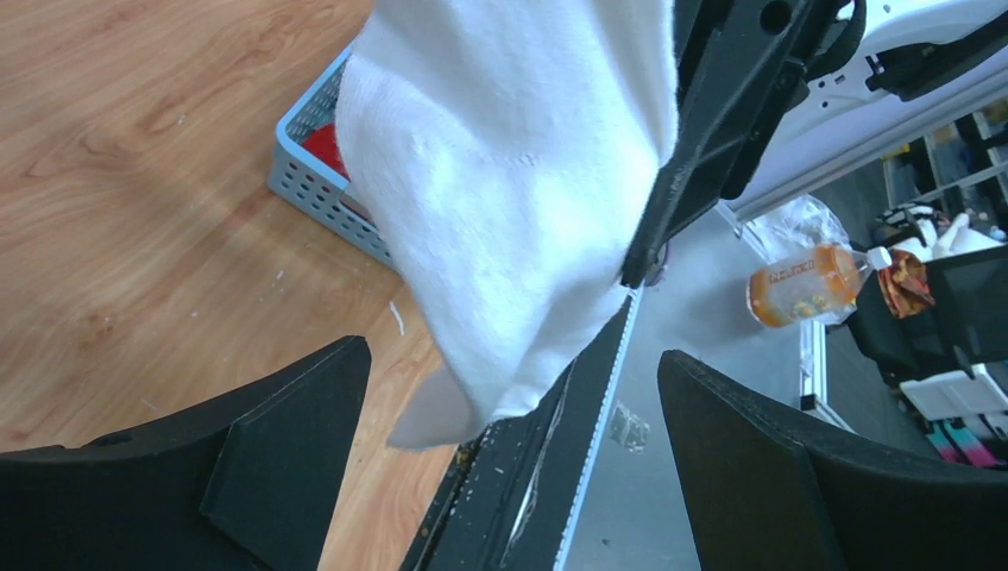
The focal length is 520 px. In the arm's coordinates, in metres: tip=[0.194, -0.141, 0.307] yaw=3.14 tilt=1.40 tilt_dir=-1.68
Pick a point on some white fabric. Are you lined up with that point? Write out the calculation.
White fabric: pixel (509, 118)
Spot straight below the gripper: (510, 354)
Error right in the image ≈ -0.036 m
Error up in the image ≈ 0.025 m
Image right, in the arm's axes = (cos(yaw), sin(yaw)) = (cos(3.14), sin(3.14)) = (-1.000, 0.002)
Image up, in the arm's axes = (-sin(yaw), cos(yaw)) = (-0.002, -1.000)
Move = error right * image right + error up * image up = -0.036 * (-1.000, 0.002) + 0.025 * (-0.002, -1.000) = (0.036, -0.025) m
Goal = tip + move = (0.194, -0.141) + (0.036, -0.025) = (0.230, -0.166) m
Length of the move = sqrt(0.036^2 + (-0.025)^2) = 0.044 m
Lined up (within 0.02 m)? 0.044 >= 0.02, so no
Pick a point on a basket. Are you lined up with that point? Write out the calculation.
Basket: pixel (309, 184)
Spot straight below the gripper: (510, 354)
Error right in the image ≈ -0.041 m
Error up in the image ≈ 0.214 m
Image right, in the arm's axes = (cos(yaw), sin(yaw)) = (cos(3.14), sin(3.14)) = (-1.000, 0.002)
Image up, in the arm's axes = (-sin(yaw), cos(yaw)) = (-0.002, -1.000)
Move = error right * image right + error up * image up = -0.041 * (-1.000, 0.002) + 0.214 * (-0.002, -1.000) = (0.041, -0.214) m
Goal = tip + move = (0.194, -0.141) + (0.041, -0.214) = (0.235, -0.355) m
Length of the move = sqrt(0.041^2 + (-0.214)^2) = 0.218 m
Lined up (within 0.02 m)? 0.218 >= 0.02, so no
